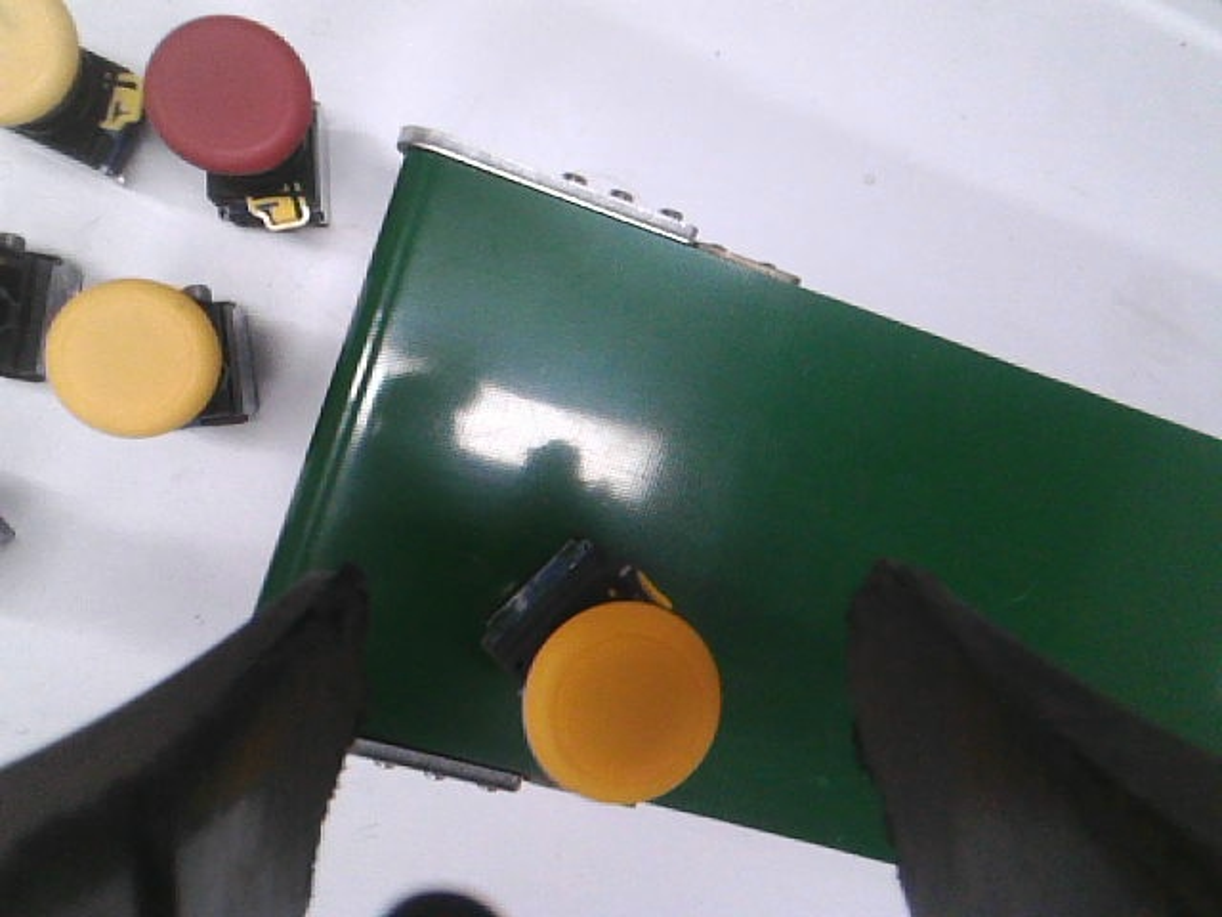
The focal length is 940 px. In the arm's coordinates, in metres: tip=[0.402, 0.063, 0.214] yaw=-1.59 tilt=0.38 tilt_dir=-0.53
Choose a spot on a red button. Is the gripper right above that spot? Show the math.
Red button: pixel (226, 85)
Where the gripper would land: (499, 530)
Gap right in the picture ≈ -0.068 m
Gap up in the picture ≈ 0.107 m
Picture right, in the arm's axes = (cos(yaw), sin(yaw)) = (cos(-1.59), sin(-1.59)) = (-0.019, -1.000)
Picture up, in the arm's axes = (-sin(yaw), cos(yaw)) = (1.000, -0.019)
Move = gap right × picture right + gap up × picture up = -0.068 × (-0.019, -1.000) + 0.107 × (1.000, -0.019) = (0.108, 0.066) m
Goal = tip + move = (0.402, 0.063) + (0.108, 0.066) = (0.510, 0.129) m
Length of the move = √(0.108² + 0.066²) = 0.127 m
Lined up (within 0.02 m)? 0.127 ≥ 0.02, so no
